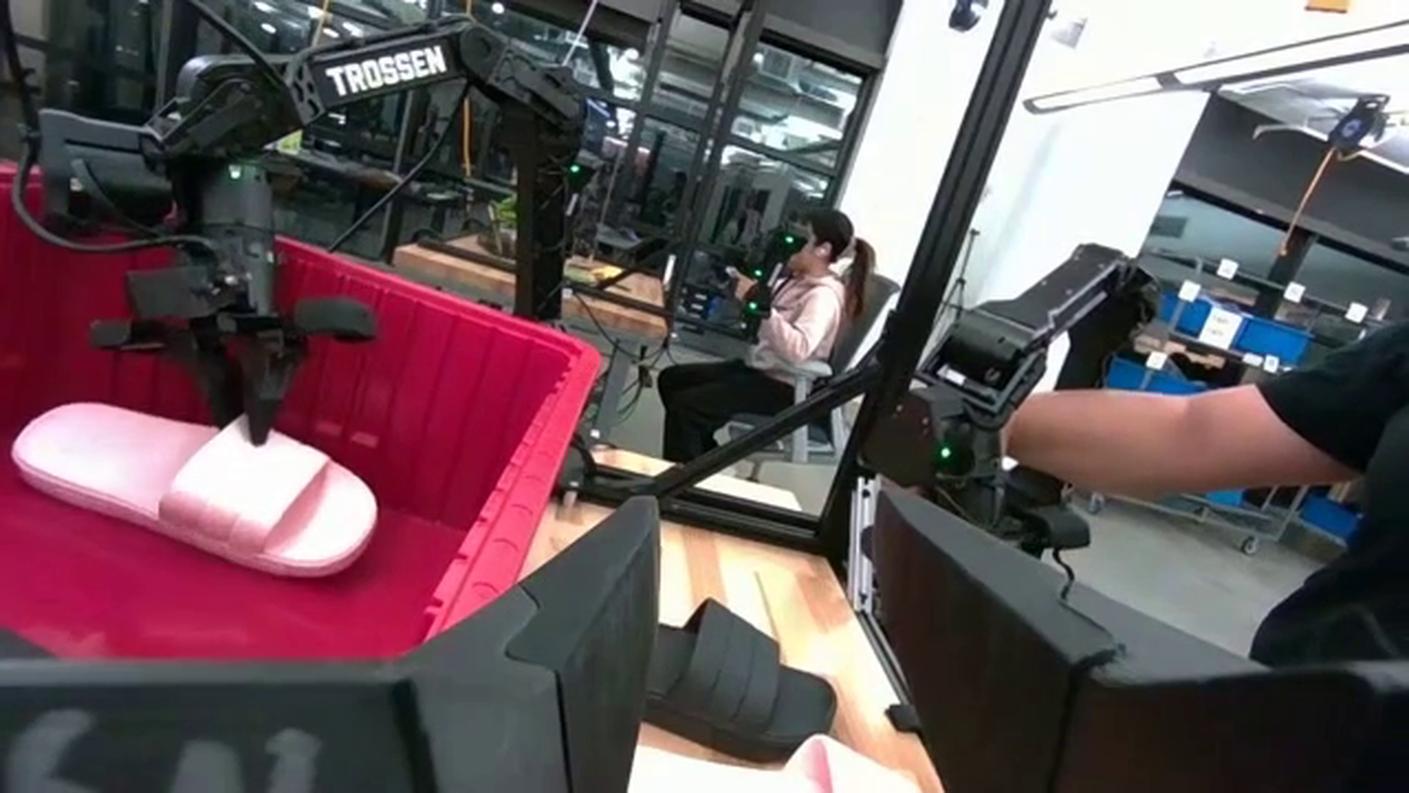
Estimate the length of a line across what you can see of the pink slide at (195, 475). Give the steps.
Actual size ≈ 25.4 cm
Edge pixels: (37, 418), (368, 537)
Size in pixels = √((368 − 37)² + (537 − 418)²) = 352 px
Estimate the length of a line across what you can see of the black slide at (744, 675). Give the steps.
Actual size ≈ 8.6 cm
Edge pixels: (715, 749), (761, 635)
Size in pixels = √((761 − 715)² + (749 − 635)²) = 123 px
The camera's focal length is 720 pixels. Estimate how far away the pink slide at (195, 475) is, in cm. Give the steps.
Depth = focal length × actual size ÷ size in pixels = 720 × 25.4 ÷ 352 = 52.0 cm
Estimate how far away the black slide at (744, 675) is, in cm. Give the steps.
Depth = focal length × actual size ÷ size in pixels = 720 × 8.6 ÷ 123 = 50.3 cm
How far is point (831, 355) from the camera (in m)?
2.867
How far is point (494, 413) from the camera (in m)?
0.621
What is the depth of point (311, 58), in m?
0.519
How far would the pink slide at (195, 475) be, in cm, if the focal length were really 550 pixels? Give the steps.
Depth = focal length × actual size ÷ size in pixels = 550 × 25.4 ÷ 352 = 39.7 cm
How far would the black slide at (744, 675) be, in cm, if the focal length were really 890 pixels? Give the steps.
Depth = focal length × actual size ÷ size in pixels = 890 × 8.6 ÷ 123 = 62.2 cm
